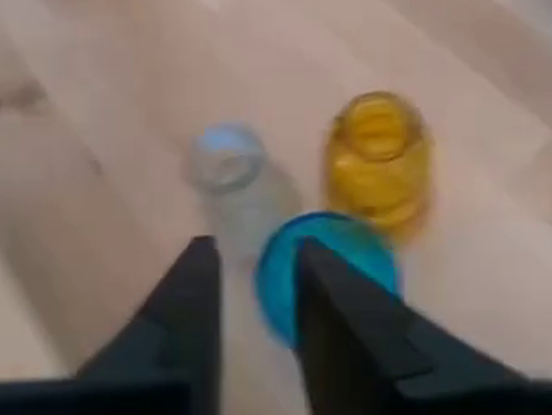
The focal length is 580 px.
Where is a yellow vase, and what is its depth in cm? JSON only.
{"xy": [380, 146], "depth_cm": 27.3}
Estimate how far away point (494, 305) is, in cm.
33.2
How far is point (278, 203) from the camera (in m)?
0.39
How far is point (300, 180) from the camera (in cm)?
38.9
